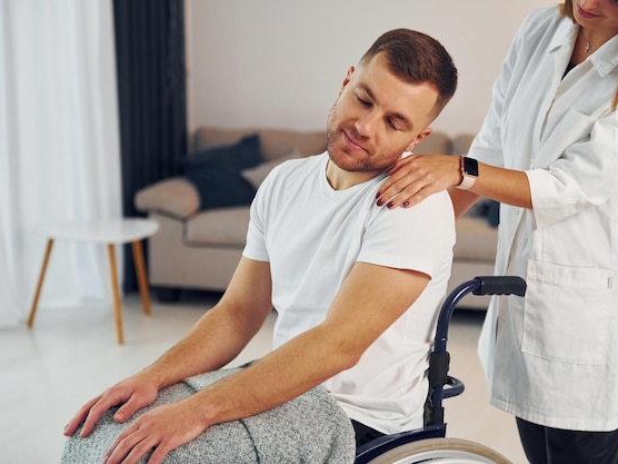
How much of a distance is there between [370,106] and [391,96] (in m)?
0.04

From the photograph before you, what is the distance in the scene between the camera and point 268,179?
5.34 feet

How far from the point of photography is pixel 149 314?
4124 mm

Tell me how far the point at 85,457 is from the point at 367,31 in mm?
3824

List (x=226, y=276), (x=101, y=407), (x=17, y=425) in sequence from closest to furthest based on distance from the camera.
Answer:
(x=101, y=407), (x=17, y=425), (x=226, y=276)

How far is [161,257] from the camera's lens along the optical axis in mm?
4252

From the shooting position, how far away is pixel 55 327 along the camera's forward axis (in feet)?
12.7

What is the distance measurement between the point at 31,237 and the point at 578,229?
300 centimetres

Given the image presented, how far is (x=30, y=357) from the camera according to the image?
349 cm

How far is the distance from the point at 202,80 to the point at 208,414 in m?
4.09

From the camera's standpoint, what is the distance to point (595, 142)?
1538mm

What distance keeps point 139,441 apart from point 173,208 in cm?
298

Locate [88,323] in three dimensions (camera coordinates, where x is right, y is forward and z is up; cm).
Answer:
(-98, 397, -40)

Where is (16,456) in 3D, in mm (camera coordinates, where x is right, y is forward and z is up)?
(-868, 2648, -666)

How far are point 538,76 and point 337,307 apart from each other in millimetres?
666

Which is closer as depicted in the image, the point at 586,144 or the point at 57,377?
the point at 586,144

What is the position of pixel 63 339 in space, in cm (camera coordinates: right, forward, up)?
(-102, 372, -45)

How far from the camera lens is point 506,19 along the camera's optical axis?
15.2 feet

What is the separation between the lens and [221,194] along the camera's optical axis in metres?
4.35

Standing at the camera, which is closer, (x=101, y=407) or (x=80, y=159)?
(x=101, y=407)

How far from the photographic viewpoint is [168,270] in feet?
14.0

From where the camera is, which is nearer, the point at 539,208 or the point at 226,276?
the point at 539,208

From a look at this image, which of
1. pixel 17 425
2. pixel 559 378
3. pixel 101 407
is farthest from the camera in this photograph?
pixel 17 425
